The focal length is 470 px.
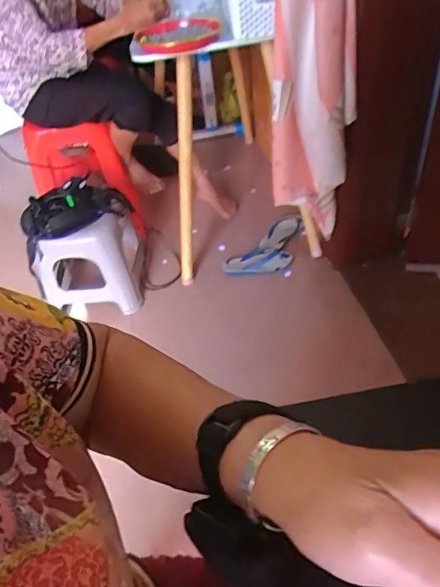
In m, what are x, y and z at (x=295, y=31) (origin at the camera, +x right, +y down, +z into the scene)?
(0.166, -0.578, 1.039)

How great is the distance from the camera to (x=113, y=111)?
4.628 feet

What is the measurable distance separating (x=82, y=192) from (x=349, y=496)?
1.323m

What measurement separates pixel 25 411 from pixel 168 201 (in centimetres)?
174.8

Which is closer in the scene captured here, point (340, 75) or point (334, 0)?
point (334, 0)

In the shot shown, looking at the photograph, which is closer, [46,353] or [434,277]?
[46,353]

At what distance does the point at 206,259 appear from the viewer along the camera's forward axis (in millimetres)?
1666

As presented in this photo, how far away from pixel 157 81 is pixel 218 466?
1.863 metres

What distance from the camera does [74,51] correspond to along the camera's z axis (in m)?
1.281

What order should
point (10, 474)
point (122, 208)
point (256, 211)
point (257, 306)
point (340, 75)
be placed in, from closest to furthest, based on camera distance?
1. point (10, 474)
2. point (340, 75)
3. point (122, 208)
4. point (257, 306)
5. point (256, 211)

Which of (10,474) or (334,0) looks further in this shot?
(334,0)

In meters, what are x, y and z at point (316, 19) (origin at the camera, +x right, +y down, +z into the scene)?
(0.198, -0.566, 0.971)

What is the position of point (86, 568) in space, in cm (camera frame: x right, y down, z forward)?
(-6.6, 13.6, 23.3)

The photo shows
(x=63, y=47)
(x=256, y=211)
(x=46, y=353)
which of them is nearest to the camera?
(x=46, y=353)

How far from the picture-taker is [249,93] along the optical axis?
6.745 ft

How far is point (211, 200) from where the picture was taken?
1828 millimetres

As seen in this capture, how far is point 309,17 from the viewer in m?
0.978

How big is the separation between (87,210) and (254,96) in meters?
1.066

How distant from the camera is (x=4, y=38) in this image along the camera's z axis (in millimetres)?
1306

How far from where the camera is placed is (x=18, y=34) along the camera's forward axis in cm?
126.9

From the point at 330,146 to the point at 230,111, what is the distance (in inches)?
46.18

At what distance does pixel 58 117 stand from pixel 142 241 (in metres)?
0.472

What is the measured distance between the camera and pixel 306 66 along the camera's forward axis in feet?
3.472
